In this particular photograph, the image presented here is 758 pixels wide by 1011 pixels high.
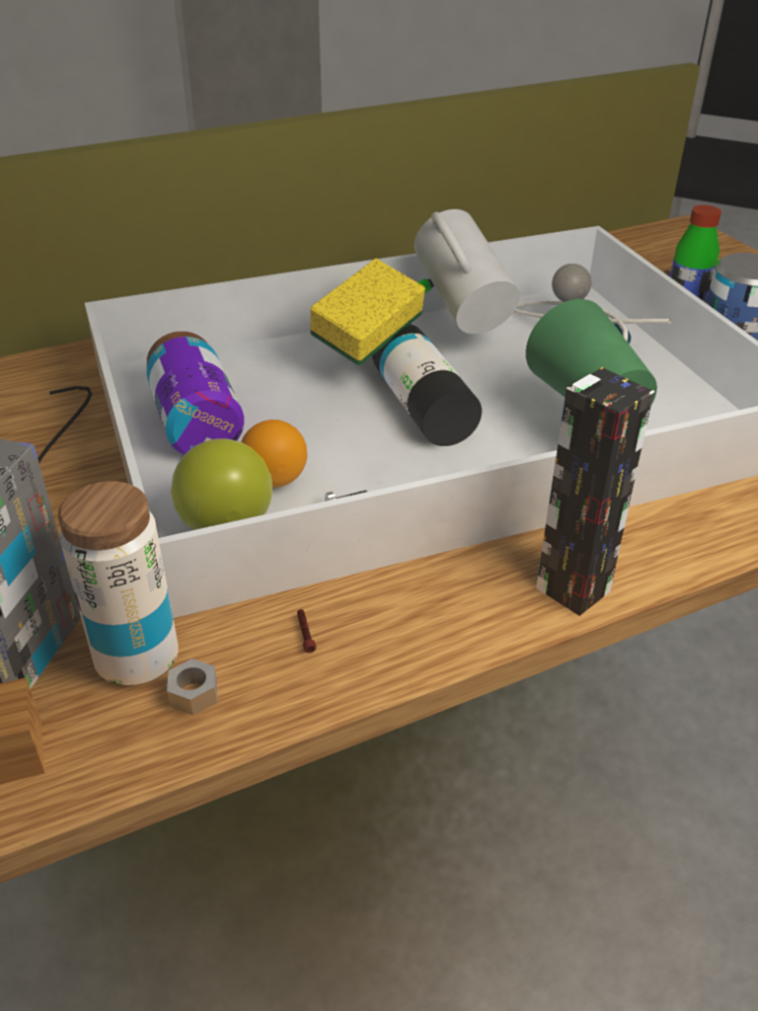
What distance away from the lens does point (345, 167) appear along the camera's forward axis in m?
1.130

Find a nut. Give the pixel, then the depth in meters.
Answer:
[194, 696], 0.638 meters

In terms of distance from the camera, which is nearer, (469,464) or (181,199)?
(469,464)

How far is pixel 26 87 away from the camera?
288.3 centimetres

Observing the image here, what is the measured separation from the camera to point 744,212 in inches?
133.10

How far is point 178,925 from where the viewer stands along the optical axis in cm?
132.5

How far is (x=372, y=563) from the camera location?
0.759 m

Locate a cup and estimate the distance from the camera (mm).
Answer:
[581,348], 807 mm

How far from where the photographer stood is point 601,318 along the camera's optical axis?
831mm

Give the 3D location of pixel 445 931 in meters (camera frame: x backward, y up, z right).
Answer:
(-1.320, -0.596, 0.093)

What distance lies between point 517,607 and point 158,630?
0.893ft

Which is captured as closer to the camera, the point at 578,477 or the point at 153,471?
the point at 578,477

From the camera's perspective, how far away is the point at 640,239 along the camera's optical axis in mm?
1281

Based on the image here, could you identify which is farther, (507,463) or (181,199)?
(181,199)

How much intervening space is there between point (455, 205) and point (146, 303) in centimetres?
46.0

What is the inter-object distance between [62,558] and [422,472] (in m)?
0.331

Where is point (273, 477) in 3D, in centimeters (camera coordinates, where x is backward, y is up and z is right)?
(-81.2, 2.4, -9.1)

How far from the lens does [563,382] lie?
2.699ft

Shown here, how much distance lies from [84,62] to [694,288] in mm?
2513
